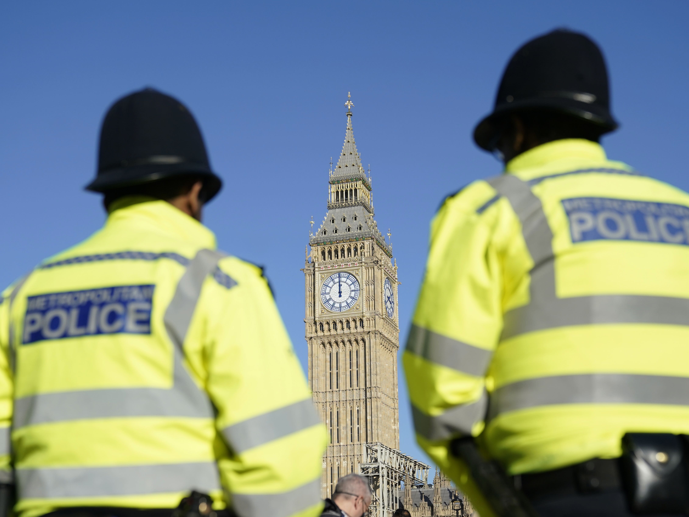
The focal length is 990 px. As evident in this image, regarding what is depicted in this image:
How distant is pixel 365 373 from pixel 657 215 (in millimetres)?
59913

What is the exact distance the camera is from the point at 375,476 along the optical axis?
56.3 m

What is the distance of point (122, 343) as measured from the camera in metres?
2.76

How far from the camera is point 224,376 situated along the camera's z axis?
2.73m

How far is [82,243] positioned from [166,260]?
17.1 inches

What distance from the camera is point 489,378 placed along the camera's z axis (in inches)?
111

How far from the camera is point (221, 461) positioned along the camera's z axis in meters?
2.77

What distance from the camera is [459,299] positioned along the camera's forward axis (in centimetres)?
275

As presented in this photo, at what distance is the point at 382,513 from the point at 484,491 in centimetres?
5614

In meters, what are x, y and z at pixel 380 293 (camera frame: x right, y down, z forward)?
(2.25, 2.16, 61.84)

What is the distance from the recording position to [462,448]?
2.80 metres

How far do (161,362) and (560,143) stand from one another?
54.5 inches

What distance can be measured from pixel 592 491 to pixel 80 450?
1375mm

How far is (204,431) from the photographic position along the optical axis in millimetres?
2773

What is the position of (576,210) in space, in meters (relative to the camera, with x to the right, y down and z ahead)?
(0.64, -0.13, 2.75)

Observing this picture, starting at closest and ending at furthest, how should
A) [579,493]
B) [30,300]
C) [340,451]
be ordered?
[579,493] → [30,300] → [340,451]

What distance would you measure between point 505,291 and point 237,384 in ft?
2.62

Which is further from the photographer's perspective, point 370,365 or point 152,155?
point 370,365

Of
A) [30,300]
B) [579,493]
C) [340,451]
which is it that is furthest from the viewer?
[340,451]

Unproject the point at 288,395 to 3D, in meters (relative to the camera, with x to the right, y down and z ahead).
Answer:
(-0.16, 0.39, 2.80)

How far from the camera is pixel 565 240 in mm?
2721

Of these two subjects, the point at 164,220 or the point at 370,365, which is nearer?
the point at 164,220

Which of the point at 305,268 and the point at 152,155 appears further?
the point at 305,268
